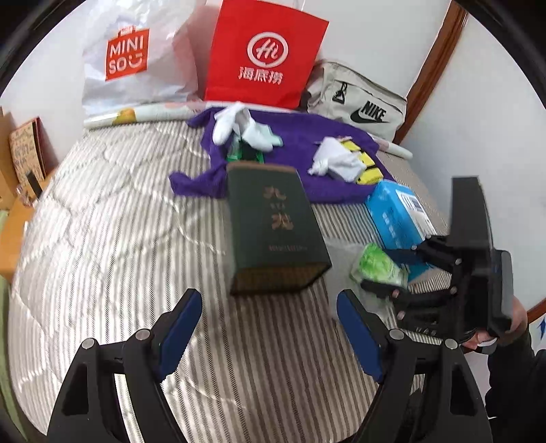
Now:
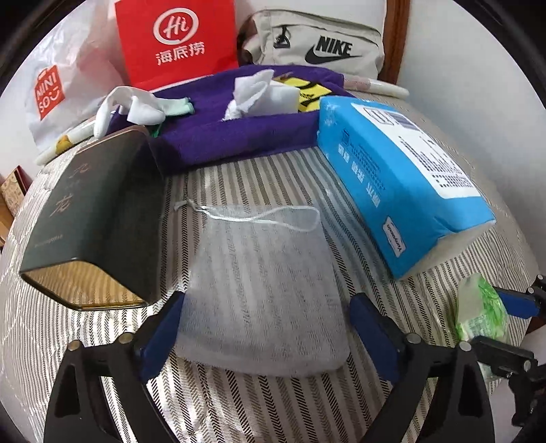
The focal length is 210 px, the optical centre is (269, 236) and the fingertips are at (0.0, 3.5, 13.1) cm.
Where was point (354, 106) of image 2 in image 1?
[397, 193]
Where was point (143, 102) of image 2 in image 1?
[257, 128]
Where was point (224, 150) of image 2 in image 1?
[325, 198]
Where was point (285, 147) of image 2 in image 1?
[349, 201]
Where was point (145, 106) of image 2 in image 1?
[259, 132]
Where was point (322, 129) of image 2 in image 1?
[374, 198]
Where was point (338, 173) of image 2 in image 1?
[377, 226]
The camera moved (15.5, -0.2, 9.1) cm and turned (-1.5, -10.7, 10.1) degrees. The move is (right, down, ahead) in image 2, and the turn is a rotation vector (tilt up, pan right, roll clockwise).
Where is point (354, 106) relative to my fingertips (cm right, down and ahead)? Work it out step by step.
In image 1: (397, 193)
Lens distortion: too large to triangulate
Estimated depth: about 13.9 cm
Right of the camera: about 7.1 cm
Down from the camera: about -10.8 cm
From the fingertips = (right, down, depth) - fingertips = (7.1, -10.8, 13.9) - (0.0, 3.5, 13.1) = (7.1, -14.3, 0.8) cm
If I closed now, would that point be between the fingertips? no
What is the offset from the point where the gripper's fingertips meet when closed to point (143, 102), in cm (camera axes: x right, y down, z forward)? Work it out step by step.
In image 1: (257, 128)
Lens distortion: too large to triangulate
Estimated depth: about 17.8 cm
Right of the camera: about -15.0 cm
Down from the camera: about -16.1 cm
From the fingertips = (right, down, depth) - fingertips = (-15.0, -16.1, 17.8) - (0.0, 3.5, 13.1) = (-15.0, -19.6, 4.7) cm
If I closed now, would that point be between the fingertips? no
